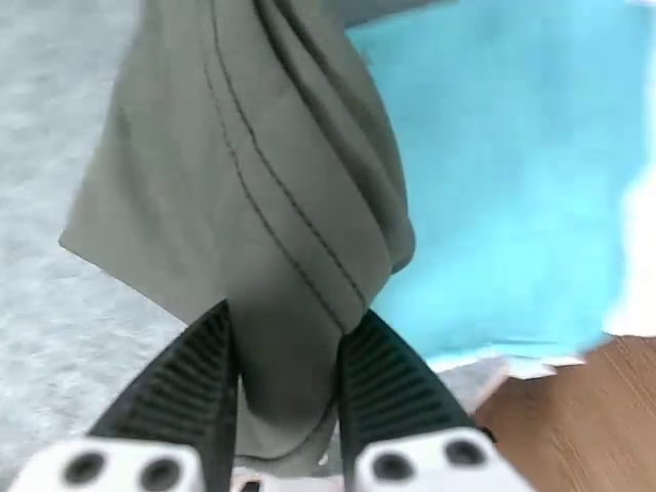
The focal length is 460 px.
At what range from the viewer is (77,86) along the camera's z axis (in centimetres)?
19.8

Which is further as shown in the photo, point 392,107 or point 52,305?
point 52,305

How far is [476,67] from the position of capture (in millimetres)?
174

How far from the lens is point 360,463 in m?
0.075

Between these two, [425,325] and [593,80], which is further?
[425,325]

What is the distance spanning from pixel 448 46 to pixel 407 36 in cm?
1.6

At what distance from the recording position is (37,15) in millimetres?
187

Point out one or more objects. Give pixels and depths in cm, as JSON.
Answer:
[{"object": "teal shirt", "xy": [513, 174], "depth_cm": 19.4}]

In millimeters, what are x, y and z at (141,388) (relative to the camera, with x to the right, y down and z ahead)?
(-35, 29, 90)

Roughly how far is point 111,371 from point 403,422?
9.12 inches

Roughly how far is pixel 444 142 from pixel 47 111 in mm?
171

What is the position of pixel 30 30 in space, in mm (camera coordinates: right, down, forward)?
(-119, -85, 190)

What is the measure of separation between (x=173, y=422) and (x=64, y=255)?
0.616 feet

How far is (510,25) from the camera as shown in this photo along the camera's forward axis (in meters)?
0.166

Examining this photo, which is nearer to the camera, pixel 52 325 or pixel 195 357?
pixel 195 357

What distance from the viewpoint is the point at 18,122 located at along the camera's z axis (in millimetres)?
208

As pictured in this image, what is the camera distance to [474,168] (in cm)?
19.4

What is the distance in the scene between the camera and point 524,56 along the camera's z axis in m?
0.171
